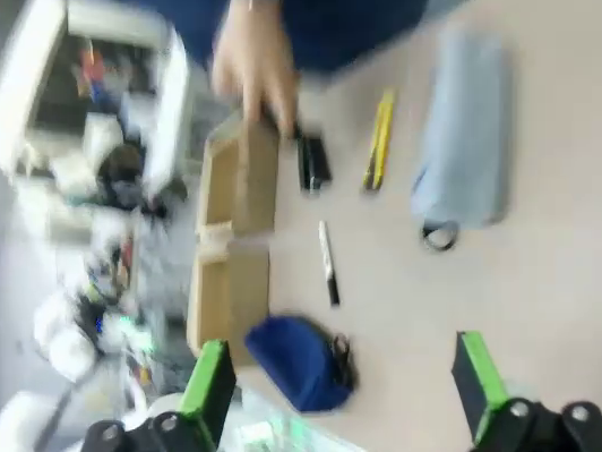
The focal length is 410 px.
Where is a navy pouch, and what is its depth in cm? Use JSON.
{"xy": [299, 361], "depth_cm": 59.3}
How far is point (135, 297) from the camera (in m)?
2.376
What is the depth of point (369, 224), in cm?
56.2
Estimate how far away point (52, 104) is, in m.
4.428
